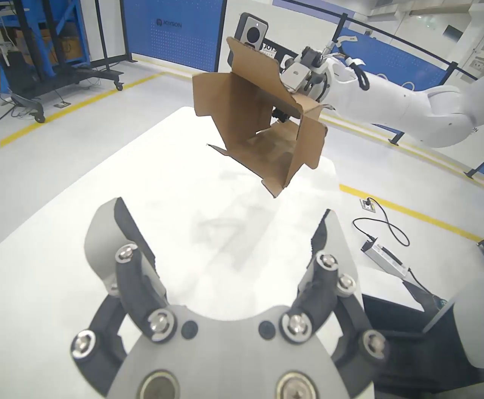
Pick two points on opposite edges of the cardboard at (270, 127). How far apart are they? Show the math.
True size ≈ 12.5 cm
Edges: (208, 72), (315, 167)
Size in pixels = √((315 − 208)² + (167 − 72)²) = 143 px
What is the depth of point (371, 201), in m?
1.575
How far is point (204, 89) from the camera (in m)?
0.164
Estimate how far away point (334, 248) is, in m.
0.090
